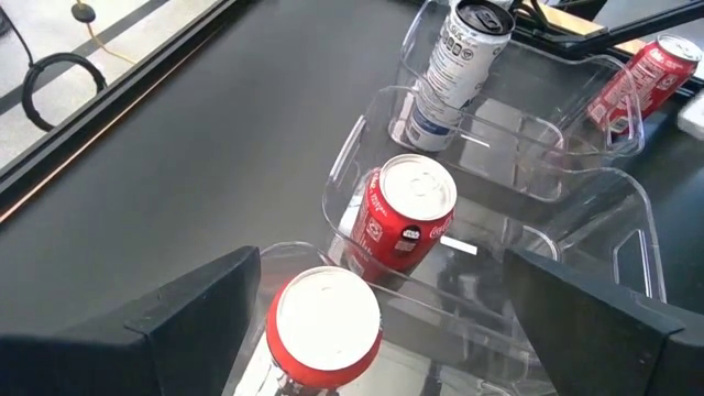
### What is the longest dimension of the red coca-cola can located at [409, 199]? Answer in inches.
3.3 inches

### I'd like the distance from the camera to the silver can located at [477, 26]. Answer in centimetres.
30.3 centimetres

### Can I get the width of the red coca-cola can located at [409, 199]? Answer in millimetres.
60 millimetres

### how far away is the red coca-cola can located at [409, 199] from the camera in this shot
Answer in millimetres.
236 millimetres

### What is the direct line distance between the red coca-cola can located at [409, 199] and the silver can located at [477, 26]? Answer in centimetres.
17.6 centimetres

